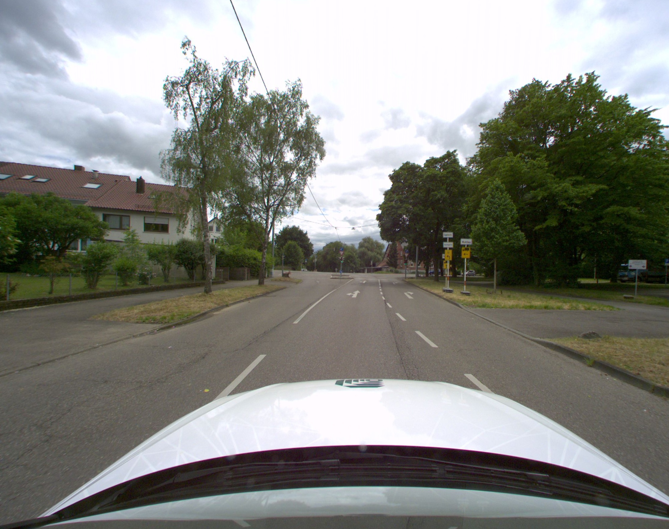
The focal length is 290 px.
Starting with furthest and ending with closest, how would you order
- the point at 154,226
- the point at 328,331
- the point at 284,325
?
the point at 154,226 → the point at 284,325 → the point at 328,331

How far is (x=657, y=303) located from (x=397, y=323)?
1480cm

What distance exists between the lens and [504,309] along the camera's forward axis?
10.7m

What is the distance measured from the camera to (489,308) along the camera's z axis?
36.6ft

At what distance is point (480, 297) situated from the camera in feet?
44.7

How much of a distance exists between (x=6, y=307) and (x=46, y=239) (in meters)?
10.8

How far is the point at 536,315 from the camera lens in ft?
30.1

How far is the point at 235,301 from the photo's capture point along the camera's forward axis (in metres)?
13.1

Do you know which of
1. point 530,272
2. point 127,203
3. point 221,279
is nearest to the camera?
point 221,279

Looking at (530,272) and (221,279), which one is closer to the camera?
(221,279)

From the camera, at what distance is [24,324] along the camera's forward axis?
7818mm

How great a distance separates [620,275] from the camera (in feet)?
99.3

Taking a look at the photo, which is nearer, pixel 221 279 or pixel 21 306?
pixel 21 306

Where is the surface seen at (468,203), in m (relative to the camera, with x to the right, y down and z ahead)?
(13.90, -6.22, 29.06)

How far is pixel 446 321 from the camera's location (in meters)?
8.55

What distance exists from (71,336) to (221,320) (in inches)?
129

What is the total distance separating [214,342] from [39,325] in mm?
5004

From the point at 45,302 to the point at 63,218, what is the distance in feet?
28.8

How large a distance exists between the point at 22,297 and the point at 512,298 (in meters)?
19.8

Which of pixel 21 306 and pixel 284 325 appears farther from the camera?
pixel 21 306

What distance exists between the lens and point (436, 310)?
1100cm

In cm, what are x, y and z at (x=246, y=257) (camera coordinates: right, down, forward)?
(-830, -60, 2860)

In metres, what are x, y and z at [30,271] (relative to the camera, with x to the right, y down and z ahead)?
(-16.78, 0.37, 17.46)
